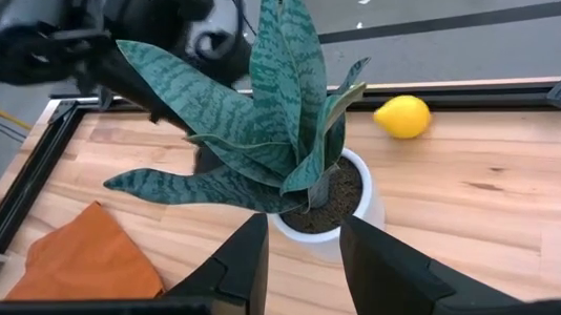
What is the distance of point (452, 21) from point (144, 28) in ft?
5.151

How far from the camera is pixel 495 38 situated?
138.2cm

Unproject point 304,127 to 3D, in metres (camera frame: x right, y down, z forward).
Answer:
(0.015, -0.020, 0.231)

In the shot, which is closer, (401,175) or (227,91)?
(227,91)

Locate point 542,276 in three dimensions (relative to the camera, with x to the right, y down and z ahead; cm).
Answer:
(20.4, 9.3, 26.9)

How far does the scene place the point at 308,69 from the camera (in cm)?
25.0

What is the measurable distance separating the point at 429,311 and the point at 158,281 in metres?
0.407

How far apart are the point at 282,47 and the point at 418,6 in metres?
1.684

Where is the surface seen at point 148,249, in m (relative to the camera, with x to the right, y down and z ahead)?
(-0.178, 0.124, 0.447)

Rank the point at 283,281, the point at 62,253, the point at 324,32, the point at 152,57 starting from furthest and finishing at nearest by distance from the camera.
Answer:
the point at 324,32 > the point at 62,253 > the point at 283,281 > the point at 152,57

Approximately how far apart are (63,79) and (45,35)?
0.039 metres

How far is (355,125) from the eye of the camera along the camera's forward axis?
0.412 meters

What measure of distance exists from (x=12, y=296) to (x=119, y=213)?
0.189 metres

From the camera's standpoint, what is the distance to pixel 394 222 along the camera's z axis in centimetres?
33.6

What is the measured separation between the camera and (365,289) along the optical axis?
90 millimetres

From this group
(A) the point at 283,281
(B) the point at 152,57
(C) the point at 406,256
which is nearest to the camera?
(C) the point at 406,256

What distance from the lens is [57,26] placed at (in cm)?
26.0

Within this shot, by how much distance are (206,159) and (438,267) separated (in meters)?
0.239

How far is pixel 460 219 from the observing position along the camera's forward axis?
0.314 metres

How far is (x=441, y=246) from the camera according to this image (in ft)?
1.012

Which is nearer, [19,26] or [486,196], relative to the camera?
[19,26]

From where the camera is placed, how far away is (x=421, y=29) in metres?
1.552

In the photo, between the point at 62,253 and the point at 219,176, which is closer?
the point at 219,176
